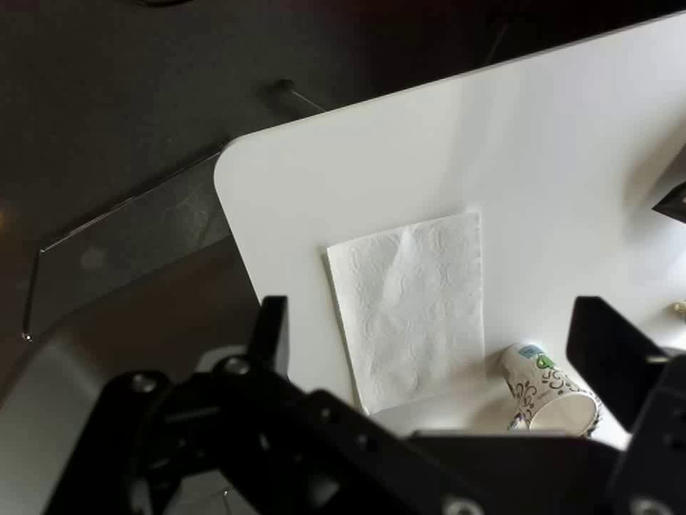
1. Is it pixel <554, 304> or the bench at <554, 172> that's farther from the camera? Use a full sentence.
Of pixel <554, 304> and the bench at <554, 172>, the camera is farther from pixel <554, 304>.
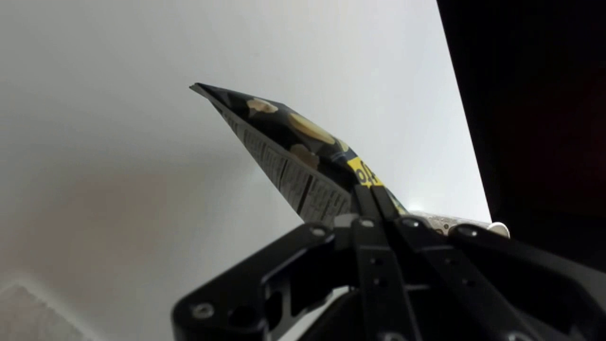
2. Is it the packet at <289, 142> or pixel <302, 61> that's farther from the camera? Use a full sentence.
Of the packet at <289, 142> and pixel <302, 61>, the camera is farther from pixel <302, 61>.
